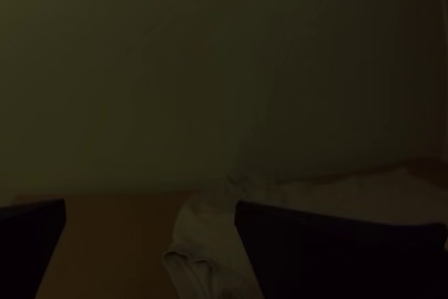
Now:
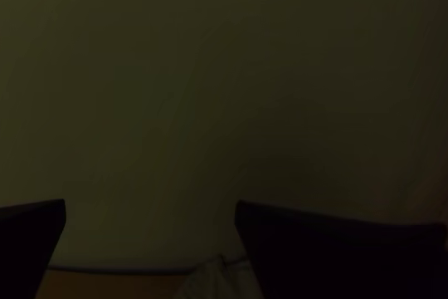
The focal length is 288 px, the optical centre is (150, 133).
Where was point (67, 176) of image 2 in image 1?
[93, 83]
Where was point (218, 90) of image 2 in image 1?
[193, 13]
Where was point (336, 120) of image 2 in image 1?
[289, 34]
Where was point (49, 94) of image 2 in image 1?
[82, 22]
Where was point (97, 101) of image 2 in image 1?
[114, 24]
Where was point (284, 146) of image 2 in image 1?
[252, 54]
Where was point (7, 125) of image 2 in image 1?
[51, 47]
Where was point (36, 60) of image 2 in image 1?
[74, 1]
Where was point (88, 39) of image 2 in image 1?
out of view
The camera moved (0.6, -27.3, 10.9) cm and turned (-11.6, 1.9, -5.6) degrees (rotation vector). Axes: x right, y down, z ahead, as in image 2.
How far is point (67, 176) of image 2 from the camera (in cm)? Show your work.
In image 1: (93, 83)
Lens distortion: small
With the camera's turn undone = (93, 83) rotated by (11.6, -1.9, 5.6) degrees = (88, 13)
Disparity in y = 13 - 176 = -163 px
Pixels from centre = 13 - 133 = -120 px
Depth = (focal length * move down - pixels from centre * move ahead) / disparity = (288 * (-27.3) - (-120) * 10.9) / (-163) = (-7862.4 - (-1308)) / (-163) = -6554.4 / (-163) = 40.2 cm
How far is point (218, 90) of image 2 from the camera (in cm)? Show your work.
In image 1: (193, 13)
Lens distortion: too large to triangulate
Depth by eye ≈ 36.4 cm
